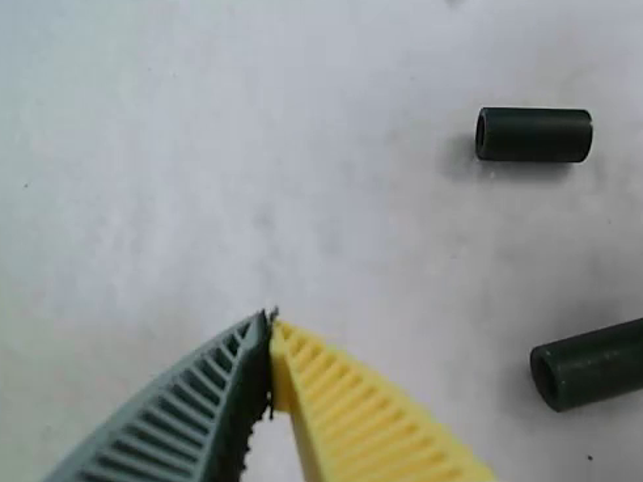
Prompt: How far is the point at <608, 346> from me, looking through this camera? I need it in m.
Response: Approximately 0.172 m

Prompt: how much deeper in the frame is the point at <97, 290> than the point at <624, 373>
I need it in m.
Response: Approximately 0.044 m

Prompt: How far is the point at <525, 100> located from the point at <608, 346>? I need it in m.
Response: Approximately 0.106 m

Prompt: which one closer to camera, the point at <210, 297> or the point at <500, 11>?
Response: The point at <210, 297>

